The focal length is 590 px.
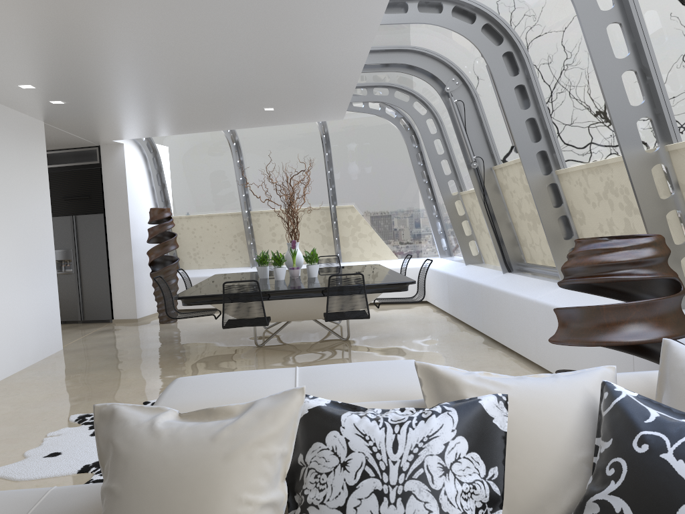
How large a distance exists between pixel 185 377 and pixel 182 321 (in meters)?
7.57

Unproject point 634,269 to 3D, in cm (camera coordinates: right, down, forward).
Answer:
(135, 6, 274)

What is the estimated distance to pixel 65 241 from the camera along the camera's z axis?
9833mm

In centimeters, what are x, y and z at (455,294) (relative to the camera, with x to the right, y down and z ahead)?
(151, 50, 788)

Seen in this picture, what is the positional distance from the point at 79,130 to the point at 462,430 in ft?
26.6

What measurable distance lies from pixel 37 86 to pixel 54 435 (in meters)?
3.44

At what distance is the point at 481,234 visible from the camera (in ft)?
25.8

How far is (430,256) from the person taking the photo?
10.3 meters

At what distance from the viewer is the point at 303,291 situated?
6012 mm

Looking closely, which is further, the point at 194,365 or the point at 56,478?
the point at 194,365

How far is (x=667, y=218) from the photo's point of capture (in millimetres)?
3792

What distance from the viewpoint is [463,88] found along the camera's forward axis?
6501 millimetres

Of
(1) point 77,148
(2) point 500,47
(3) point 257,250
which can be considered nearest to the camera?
(2) point 500,47

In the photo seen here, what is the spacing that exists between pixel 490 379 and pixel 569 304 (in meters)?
3.30

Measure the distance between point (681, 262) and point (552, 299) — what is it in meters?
1.26

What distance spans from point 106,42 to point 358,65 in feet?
7.52

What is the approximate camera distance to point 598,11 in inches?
139

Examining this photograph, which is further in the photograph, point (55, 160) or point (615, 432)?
point (55, 160)

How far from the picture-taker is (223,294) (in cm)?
562

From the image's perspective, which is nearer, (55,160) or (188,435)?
(188,435)

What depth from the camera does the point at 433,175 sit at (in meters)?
9.51

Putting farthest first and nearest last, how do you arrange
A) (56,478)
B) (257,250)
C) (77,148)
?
(257,250) → (77,148) → (56,478)

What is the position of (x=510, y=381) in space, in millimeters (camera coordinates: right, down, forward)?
(462, 344, 1636)
